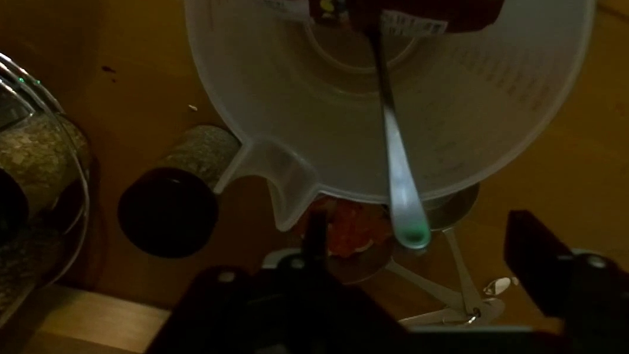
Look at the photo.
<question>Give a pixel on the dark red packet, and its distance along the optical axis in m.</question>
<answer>408,2, 0.164m</answer>
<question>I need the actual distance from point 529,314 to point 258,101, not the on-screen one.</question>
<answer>0.298m</answer>
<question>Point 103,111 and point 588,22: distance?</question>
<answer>0.270m</answer>
